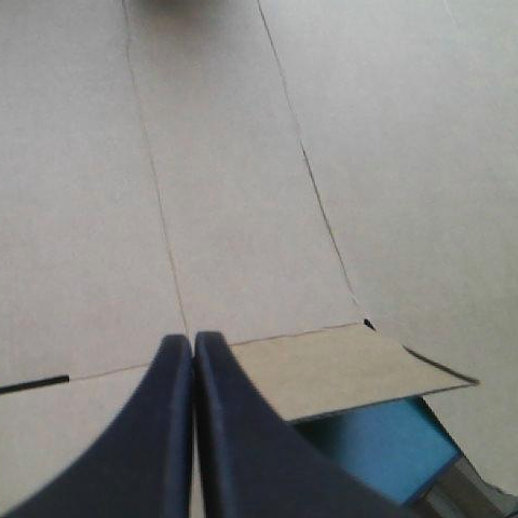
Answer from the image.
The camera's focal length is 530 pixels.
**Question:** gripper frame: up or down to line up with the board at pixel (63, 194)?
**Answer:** Down.

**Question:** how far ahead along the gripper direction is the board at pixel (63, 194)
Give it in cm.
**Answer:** About 21.7 cm.

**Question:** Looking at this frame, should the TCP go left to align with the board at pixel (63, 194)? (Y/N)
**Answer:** Y.

